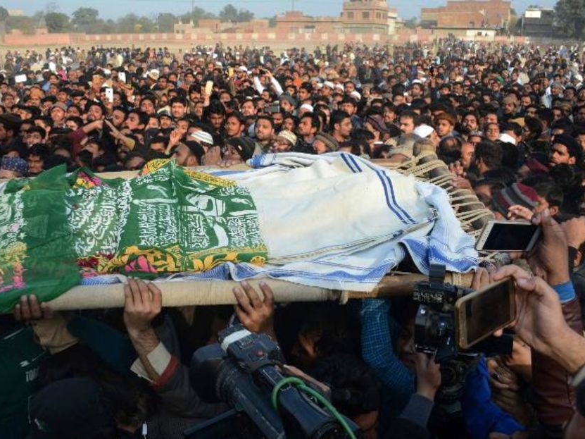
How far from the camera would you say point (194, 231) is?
2.81 metres

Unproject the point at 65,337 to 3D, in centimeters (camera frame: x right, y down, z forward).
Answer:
(-91, 47, 246)

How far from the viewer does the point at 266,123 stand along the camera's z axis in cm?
687

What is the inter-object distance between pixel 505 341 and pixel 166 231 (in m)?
1.46

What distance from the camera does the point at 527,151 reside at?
7.29 m

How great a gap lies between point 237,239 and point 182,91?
8.00 meters

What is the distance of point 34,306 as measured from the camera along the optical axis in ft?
7.39

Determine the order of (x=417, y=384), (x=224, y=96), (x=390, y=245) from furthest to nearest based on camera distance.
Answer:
1. (x=224, y=96)
2. (x=390, y=245)
3. (x=417, y=384)

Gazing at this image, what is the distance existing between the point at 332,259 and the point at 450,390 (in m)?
0.81

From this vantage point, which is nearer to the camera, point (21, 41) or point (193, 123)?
point (193, 123)

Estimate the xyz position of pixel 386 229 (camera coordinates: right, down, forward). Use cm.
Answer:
(43, 5, 286)

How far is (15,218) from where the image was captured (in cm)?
266

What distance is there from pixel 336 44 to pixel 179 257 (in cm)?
3930

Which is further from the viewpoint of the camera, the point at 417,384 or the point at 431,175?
the point at 431,175

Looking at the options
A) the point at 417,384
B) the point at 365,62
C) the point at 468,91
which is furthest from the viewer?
the point at 365,62

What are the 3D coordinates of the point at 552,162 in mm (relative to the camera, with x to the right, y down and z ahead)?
(2400, -527, 5836)

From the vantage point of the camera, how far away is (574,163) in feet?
19.4

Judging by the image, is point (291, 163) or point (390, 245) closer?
point (390, 245)

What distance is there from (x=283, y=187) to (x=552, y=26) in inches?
2111

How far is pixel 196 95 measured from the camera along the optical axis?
34.7 feet

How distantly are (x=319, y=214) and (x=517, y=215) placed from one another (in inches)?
37.4

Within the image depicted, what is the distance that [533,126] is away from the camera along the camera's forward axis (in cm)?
812

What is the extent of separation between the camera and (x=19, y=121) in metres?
7.20
